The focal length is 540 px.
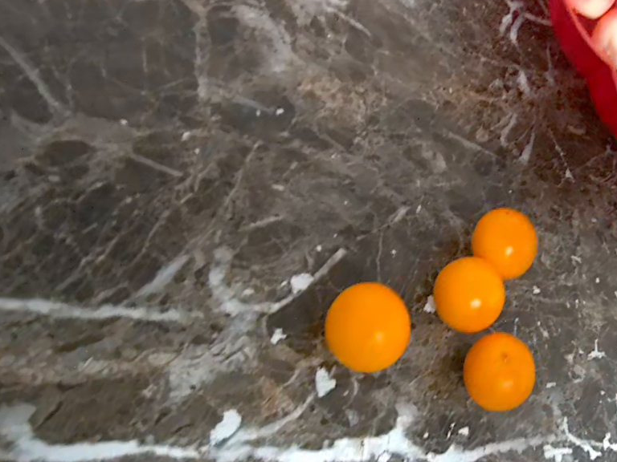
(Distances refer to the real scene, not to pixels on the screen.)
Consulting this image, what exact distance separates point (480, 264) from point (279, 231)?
8.8 centimetres

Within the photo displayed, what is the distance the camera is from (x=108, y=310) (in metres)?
0.208

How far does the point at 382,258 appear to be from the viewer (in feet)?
0.810

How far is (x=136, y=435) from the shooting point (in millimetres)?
200

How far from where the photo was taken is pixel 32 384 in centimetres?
19.6

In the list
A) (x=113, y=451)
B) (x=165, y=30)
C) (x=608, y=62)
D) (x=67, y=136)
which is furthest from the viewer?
(x=608, y=62)

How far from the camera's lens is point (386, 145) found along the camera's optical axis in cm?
26.4

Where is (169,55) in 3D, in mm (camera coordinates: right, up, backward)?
(-49, 63, -240)

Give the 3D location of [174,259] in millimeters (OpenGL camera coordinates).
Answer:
(-45, -10, -219)

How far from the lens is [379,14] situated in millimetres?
283

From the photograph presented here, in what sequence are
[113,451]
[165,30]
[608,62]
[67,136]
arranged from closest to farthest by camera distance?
[113,451] → [67,136] → [165,30] → [608,62]

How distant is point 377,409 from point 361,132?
119mm

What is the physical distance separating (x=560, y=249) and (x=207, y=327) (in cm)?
19.2

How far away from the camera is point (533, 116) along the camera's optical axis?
0.306 m

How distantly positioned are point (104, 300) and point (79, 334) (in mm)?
12

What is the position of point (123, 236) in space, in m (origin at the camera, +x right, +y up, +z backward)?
(-0.060, -0.003, -0.216)

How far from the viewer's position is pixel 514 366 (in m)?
0.219

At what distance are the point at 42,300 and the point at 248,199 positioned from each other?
0.245 ft

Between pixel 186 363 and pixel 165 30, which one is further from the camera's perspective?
pixel 165 30

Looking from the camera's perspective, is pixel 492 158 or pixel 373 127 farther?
pixel 492 158

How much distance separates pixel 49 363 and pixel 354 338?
0.096 m

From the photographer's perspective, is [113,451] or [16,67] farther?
[16,67]

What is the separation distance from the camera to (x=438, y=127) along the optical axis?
0.910 ft
